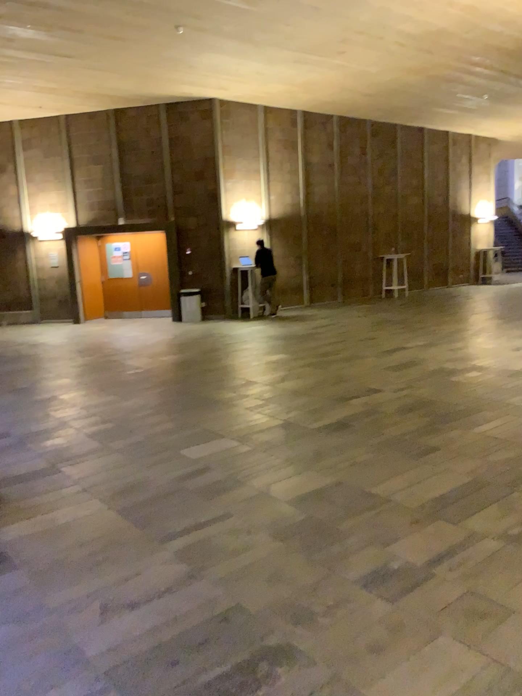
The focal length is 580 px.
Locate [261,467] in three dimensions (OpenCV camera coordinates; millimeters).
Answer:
(8, 848, 3857)

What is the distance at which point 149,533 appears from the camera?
9.90 feet

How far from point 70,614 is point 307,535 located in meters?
1.16

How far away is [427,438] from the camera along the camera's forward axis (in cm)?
427

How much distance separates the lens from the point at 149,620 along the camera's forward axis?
2289mm

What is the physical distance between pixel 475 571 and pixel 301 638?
0.87 meters

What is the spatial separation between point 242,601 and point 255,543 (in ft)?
1.56

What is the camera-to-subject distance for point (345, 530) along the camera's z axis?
2945 mm

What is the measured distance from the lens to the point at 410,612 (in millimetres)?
2268

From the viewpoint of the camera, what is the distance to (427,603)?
2312mm

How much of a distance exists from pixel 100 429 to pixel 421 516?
9.40 ft

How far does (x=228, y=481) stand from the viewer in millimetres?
3652

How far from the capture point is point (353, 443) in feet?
13.9

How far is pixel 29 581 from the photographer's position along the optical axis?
8.52 ft

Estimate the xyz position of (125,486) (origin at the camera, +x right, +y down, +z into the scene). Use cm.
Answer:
(-85, 92, 365)

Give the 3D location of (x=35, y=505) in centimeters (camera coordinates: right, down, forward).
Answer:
(-133, 98, 343)
